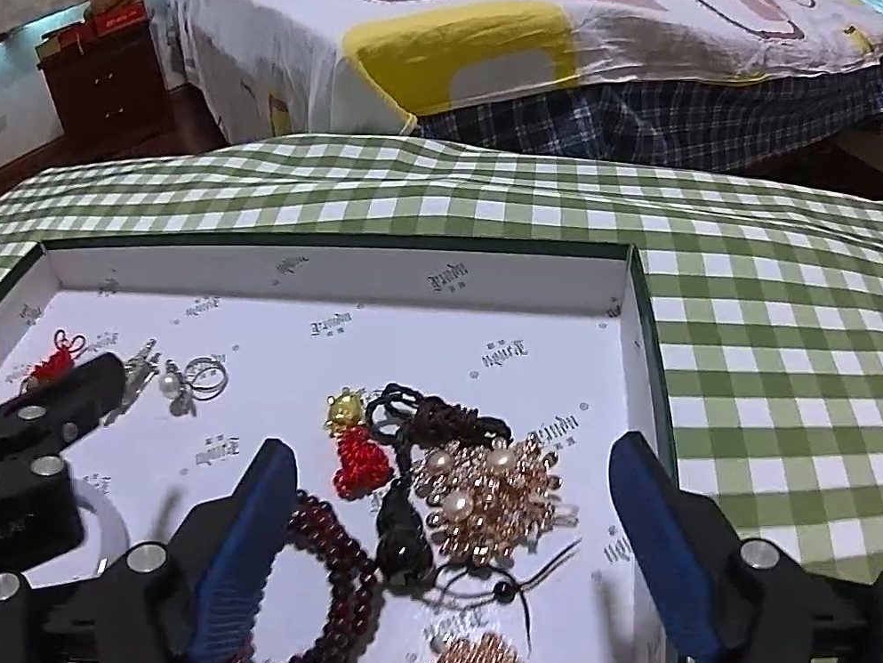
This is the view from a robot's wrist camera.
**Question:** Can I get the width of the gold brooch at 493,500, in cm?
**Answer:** 4.1 cm

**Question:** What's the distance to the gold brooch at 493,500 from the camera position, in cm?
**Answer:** 15.4 cm

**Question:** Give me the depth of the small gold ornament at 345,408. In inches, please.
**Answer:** 7.6 in

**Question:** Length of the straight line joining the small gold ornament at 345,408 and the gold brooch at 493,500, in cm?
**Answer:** 6.8 cm

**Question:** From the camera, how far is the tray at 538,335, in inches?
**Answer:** 8.7 in

